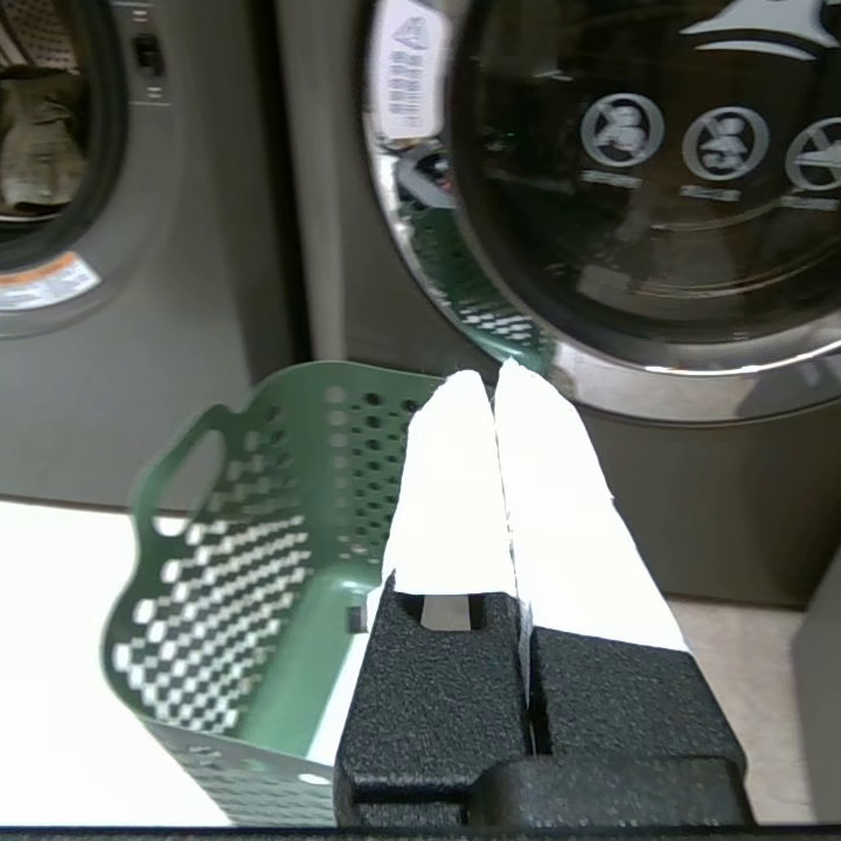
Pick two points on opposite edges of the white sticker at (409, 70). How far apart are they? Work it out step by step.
Real size: about 5.3 cm
Edge pixels: (372, 68), (444, 72)
Size in pixels = sqrt((444 - 372)^2 + (72 - 68)^2) = 72 px
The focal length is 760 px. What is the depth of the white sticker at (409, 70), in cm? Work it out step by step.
Depth = focal length * real size / size in pixels = 760 * 5.3 / 72 = 55.9 cm
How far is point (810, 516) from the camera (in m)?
0.786
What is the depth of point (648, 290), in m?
0.637
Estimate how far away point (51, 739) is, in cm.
77.4
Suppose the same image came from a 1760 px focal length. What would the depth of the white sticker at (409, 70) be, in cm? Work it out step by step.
Depth = focal length * real size / size in pixels = 1760 * 5.3 / 72 = 129.6 cm
